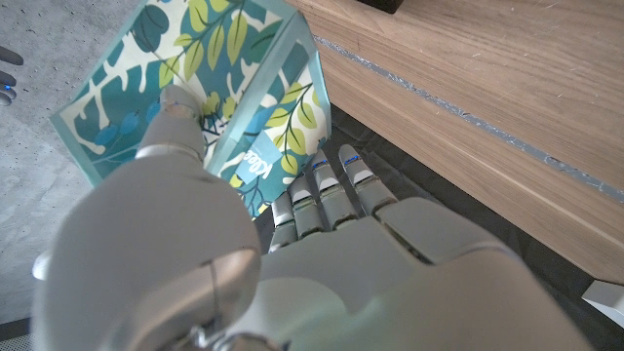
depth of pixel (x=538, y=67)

About 0.205 metres.

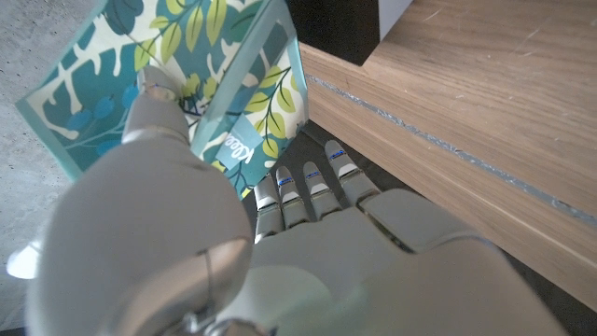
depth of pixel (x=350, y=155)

About 0.665 metres.

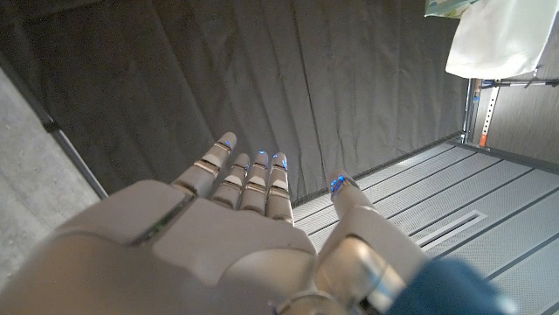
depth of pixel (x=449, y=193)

About 1.659 metres.

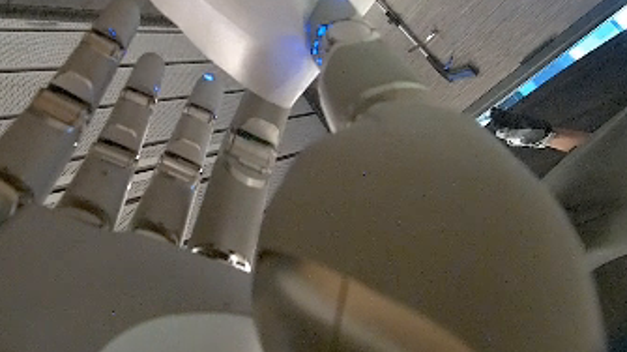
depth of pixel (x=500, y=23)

About 1.761 metres.

